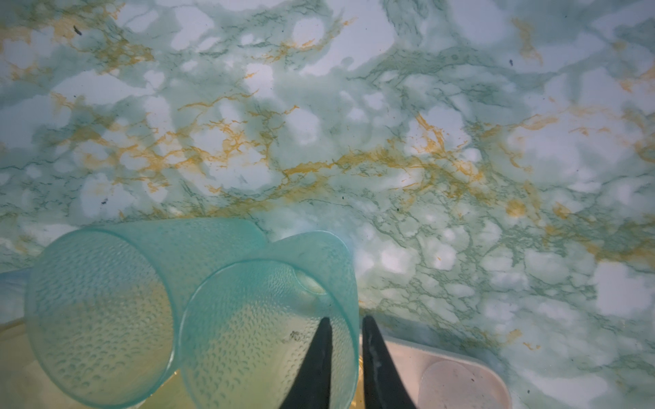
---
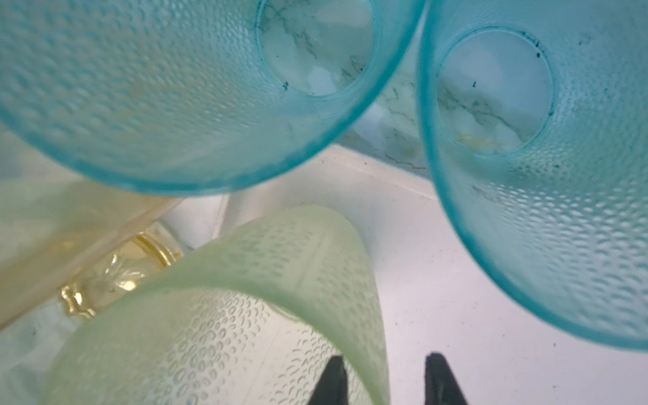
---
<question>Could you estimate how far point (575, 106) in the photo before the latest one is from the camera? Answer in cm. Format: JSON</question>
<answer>{"value_cm": 18.2}</answer>
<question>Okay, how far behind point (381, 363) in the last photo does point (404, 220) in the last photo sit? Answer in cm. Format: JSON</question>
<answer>{"value_cm": 7.8}</answer>
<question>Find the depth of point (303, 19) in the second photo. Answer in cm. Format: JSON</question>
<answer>{"value_cm": 16.1}</answer>
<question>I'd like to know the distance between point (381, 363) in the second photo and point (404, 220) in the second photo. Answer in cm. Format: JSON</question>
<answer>{"value_cm": 8.6}</answer>
